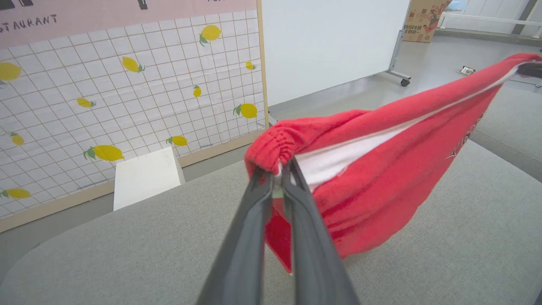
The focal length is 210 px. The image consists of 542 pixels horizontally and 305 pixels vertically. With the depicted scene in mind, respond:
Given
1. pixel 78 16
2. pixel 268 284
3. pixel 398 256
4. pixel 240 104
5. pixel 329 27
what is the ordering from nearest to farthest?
1. pixel 268 284
2. pixel 398 256
3. pixel 78 16
4. pixel 240 104
5. pixel 329 27

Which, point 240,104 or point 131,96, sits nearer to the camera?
point 131,96

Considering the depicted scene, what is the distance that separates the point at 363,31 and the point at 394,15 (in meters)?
0.292

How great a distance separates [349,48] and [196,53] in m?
1.020

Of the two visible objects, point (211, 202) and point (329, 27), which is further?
point (329, 27)

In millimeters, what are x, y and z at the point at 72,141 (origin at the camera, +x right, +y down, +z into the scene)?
(-702, -10, 709)

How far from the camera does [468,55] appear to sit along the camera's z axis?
1896 millimetres

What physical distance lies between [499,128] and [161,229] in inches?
37.62

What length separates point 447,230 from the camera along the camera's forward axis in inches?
13.84

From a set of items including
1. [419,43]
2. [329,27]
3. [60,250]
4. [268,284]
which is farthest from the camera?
[419,43]

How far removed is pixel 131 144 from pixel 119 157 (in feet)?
0.261

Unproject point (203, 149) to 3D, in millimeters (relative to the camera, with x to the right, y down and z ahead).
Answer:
(-325, 26, 1004)

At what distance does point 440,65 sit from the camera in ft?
5.894

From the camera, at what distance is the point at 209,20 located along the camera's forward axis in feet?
2.338

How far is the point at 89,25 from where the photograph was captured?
1.860ft

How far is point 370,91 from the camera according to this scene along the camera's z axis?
1512mm

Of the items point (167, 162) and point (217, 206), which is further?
point (167, 162)

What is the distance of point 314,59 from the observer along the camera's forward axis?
1249mm

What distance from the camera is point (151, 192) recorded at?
718mm

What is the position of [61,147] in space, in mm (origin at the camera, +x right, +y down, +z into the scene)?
(-739, 13, 702)

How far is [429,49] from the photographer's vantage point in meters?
2.080

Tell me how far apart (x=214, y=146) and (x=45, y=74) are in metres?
0.630

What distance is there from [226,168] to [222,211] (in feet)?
0.432
